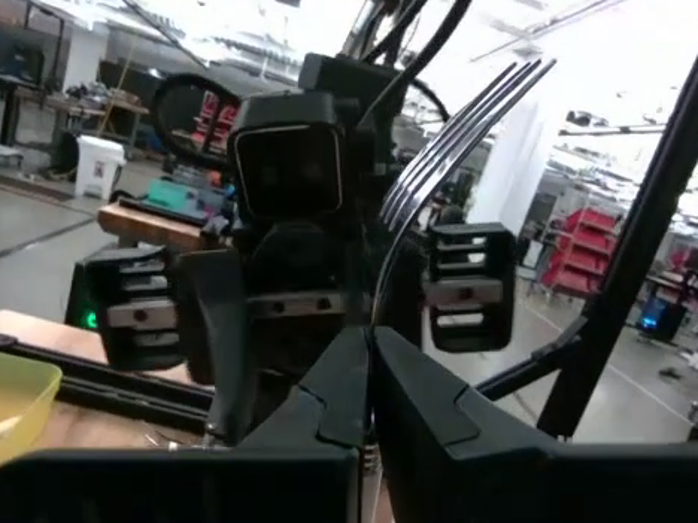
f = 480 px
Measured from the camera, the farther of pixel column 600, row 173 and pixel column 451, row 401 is pixel column 600, row 173.
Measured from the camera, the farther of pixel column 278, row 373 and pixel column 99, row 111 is pixel column 99, row 111.
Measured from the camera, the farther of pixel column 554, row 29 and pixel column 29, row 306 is pixel column 554, row 29.
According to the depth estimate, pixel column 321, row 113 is 0.20 m from the camera.
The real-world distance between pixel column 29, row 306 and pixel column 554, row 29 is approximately 4.83 m.
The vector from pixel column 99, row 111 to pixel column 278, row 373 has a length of 5.68 m.
